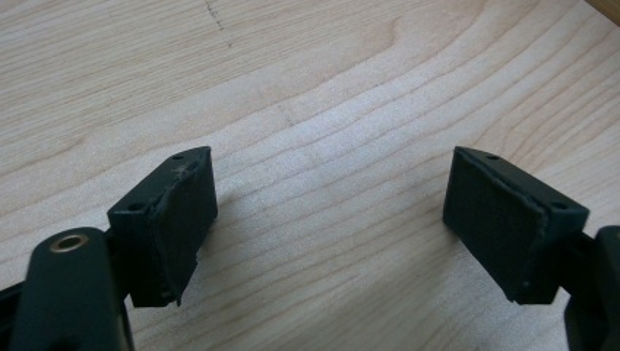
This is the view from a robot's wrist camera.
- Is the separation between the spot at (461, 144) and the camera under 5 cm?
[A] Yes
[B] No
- B
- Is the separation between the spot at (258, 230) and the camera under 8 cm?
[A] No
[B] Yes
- A
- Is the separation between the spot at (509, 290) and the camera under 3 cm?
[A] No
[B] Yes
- A
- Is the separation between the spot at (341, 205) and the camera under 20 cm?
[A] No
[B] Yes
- B
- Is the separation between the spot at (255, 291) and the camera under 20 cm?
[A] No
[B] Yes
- B
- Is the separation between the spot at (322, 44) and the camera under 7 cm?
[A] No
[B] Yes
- A
